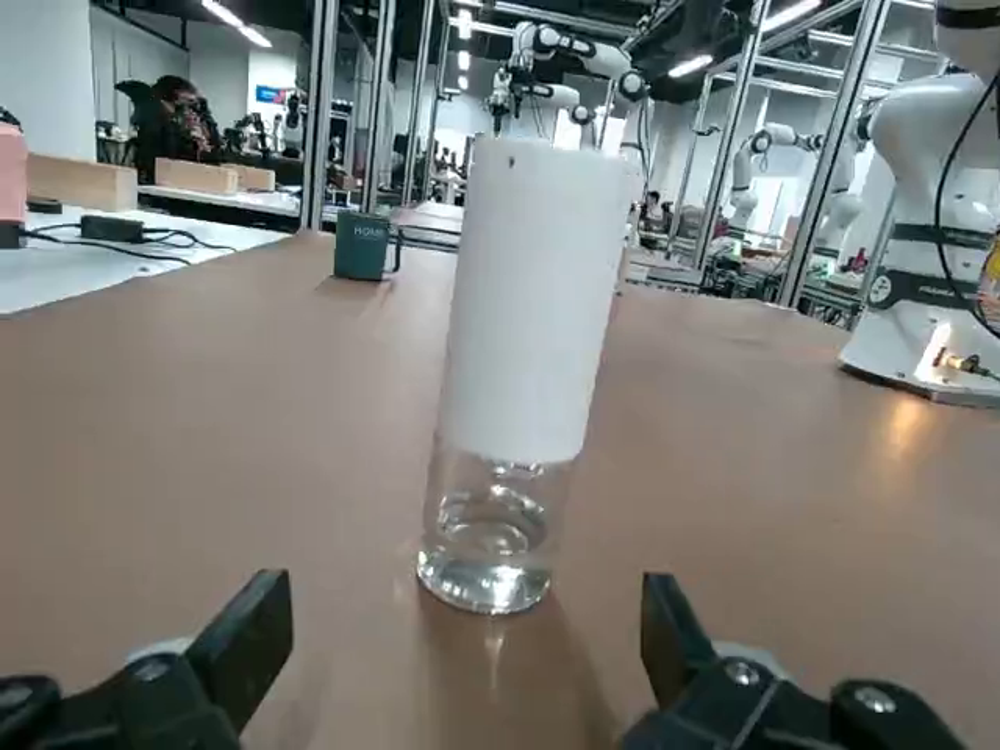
(1) For a two-finger grasp, how wide is the tall white cylindrical lid at (547, 210)?
Solution: 55 mm, roughly.
(2) Figure out the length of the tall white cylindrical lid at (547, 210).
Solution: Somewhere around 106 mm.
(3) how far away is the tall white cylindrical lid at (547, 210) from the camera in this shot
Solution: The depth is 195 mm.
